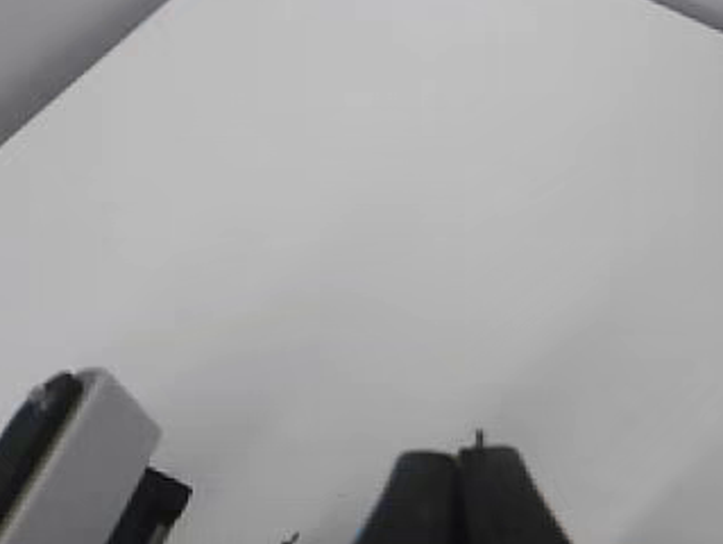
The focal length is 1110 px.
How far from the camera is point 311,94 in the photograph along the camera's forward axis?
0.571 metres

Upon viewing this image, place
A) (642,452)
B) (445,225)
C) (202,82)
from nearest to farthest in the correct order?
(642,452)
(445,225)
(202,82)

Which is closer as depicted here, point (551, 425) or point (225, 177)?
point (551, 425)

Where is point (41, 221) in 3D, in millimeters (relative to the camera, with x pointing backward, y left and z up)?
(-608, 167, 26)

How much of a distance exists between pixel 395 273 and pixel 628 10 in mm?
165

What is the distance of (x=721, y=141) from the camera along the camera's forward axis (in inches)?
17.89

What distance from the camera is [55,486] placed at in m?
0.270

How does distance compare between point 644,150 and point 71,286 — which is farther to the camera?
point 71,286

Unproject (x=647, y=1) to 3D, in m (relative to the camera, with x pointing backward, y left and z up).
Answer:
(-0.510, -0.132, 0.126)

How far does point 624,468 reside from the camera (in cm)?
40.2

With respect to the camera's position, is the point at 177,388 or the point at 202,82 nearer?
the point at 177,388

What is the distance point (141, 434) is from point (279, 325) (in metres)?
0.205

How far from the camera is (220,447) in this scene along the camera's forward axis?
48.5 centimetres

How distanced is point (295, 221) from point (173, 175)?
0.086 meters

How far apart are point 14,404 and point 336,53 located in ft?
0.767

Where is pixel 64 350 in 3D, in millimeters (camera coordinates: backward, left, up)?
(-553, 142, -38)

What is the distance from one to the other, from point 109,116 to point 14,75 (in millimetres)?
101

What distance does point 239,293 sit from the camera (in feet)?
1.722

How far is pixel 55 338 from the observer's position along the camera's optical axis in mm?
559

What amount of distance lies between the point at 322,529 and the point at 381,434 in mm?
44

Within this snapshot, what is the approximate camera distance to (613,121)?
1.586 ft

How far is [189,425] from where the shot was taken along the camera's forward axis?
0.498 m

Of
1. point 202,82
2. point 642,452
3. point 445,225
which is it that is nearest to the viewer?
point 642,452
